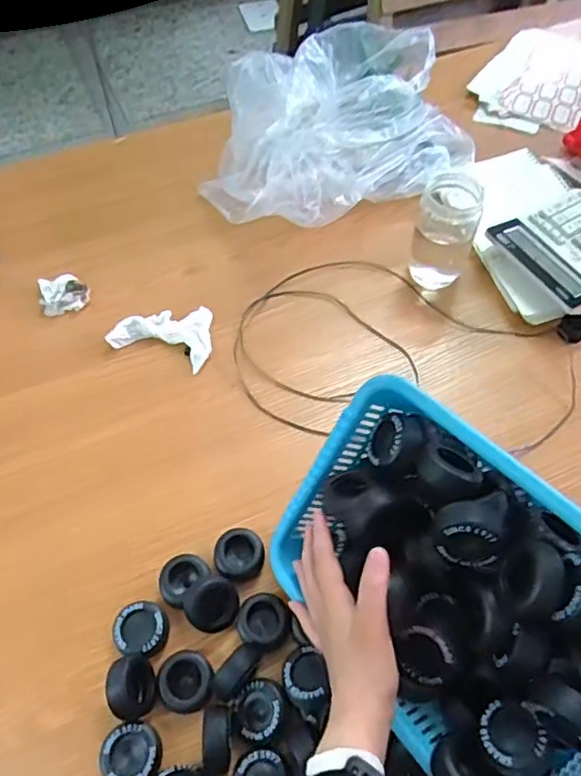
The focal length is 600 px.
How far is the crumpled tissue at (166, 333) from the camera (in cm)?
79.5
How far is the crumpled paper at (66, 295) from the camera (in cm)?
82.6
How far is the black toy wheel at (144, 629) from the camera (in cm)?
58.2
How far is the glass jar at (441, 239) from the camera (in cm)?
81.8
